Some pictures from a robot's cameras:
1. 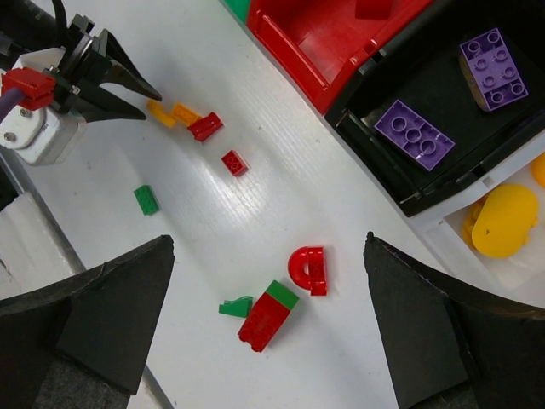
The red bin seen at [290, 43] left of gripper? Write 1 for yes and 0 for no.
0
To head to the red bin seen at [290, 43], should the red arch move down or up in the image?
Up.
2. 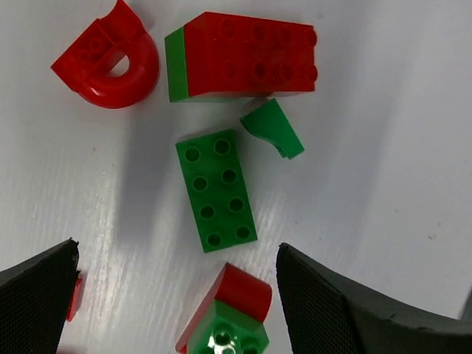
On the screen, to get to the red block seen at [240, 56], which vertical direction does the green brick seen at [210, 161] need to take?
Up.
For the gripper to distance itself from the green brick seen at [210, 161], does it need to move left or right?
Left.
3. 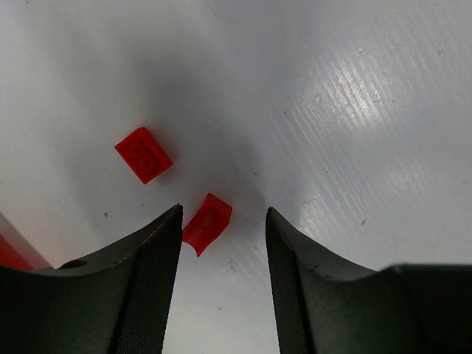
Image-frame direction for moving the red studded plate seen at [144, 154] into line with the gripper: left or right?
Right.
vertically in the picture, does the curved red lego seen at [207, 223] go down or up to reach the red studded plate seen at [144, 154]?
Up.
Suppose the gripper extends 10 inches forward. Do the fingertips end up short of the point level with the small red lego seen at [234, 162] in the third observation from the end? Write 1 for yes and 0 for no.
0
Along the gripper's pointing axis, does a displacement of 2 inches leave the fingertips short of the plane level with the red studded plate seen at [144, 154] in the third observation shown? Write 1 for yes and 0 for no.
0
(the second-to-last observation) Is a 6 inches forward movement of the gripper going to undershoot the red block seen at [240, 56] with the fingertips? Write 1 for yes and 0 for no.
0
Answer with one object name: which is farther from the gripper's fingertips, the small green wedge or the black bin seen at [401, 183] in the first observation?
The small green wedge.
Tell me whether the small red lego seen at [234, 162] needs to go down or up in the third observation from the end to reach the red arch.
Down.
